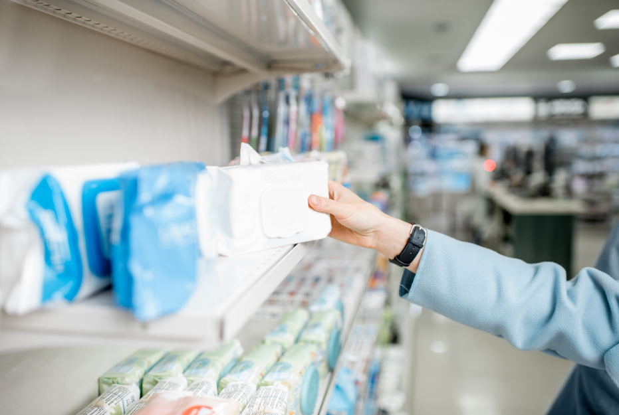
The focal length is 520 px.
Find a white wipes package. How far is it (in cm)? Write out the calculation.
Position in the image: (269, 204)
Edge pixels: (219, 216), (328, 189)
Span in the image = √((328 − 219)² + (216 − 189)²) = 112 px
True span ≈ 15.3 cm
Distance from the camera = focal length × true span ÷ span in the image = 520 × 15.3 ÷ 112 = 71.0 cm
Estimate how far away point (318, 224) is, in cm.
78.5
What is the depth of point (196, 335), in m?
0.52
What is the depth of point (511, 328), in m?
0.92
